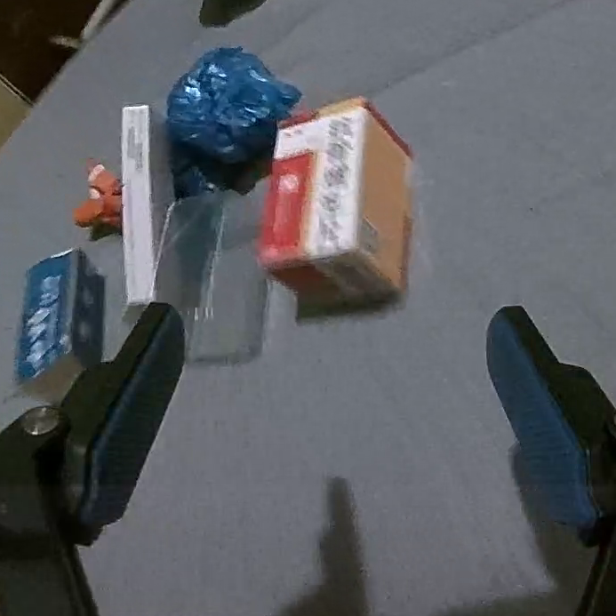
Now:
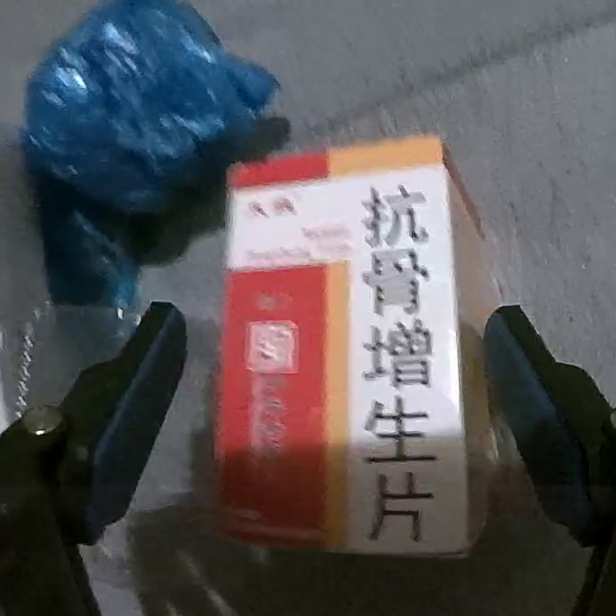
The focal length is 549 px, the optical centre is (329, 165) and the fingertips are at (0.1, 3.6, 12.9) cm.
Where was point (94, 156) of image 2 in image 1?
[205, 128]
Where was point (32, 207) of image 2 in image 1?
[169, 161]
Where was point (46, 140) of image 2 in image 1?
[179, 121]
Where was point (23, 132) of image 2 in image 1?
[166, 118]
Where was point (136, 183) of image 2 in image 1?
[227, 142]
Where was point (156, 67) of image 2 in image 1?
[234, 85]
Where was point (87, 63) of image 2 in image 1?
[200, 83]
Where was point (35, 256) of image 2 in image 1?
[172, 181]
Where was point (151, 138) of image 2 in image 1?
[234, 118]
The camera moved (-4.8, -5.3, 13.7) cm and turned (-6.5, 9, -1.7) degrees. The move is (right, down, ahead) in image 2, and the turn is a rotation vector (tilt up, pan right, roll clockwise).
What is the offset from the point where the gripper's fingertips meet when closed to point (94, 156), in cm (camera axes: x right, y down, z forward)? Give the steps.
Same point in image 1: (205, 128)
Lens distortion: large, but it mostly cancels out here
With the camera's turn undone = (205, 128) rotated by (6.5, -9, 1.7) degrees = (110, 56)
Parallax in y = 56 − 156 = -100 px
Pixels from centre = 56 − 165 = -109 px
Depth = (focal length × move down − pixels from centre × move ahead) ÷ parallax = (549 × (-5.3) − (-109) × 13.7) ÷ (-100) = (-2909.7 − (-1493.3)) ÷ (-100) = -1416.4 ÷ (-100) = 14.2 cm
Right of the camera ≈ -6.5 cm
Down from the camera ≈ -0.2 cm
Offset = (right, down, depth) − fingertips = (-6.5, -0.2, 14.2) − (0.1, 3.6, 12.9) = (-6.6, -3.8, 1.3) cm
Is that point where the fingertips would close? no
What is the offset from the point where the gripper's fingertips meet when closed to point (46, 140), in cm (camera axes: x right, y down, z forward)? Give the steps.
Same point in image 1: (179, 121)
Lens distortion: large, but it mostly cancels out here
With the camera's turn undone = (179, 121) rotated by (6.5, -9, 1.7) degrees = (80, 47)
Parallax in y = 47 − 140 = -93 px
Pixels from centre = 47 − 165 = -118 px
Depth = (focal length × move down − pixels from centre × move ahead) ÷ parallax = (549 × (-5.3) − (-118) × 13.7) ÷ (-93) = (-2909.7 − (-1616.6)) ÷ (-93) = -1293.1 ÷ (-93) = 13.9 cm
Right of the camera ≈ -7.9 cm
Down from the camera ≈ -0.7 cm
Offset = (right, down, depth) − fingertips = (-7.9, -0.7, 13.9) − (0.1, 3.6, 12.9) = (-8.0, -4.3, 1.0) cm
Is that point where the fingertips would close? no
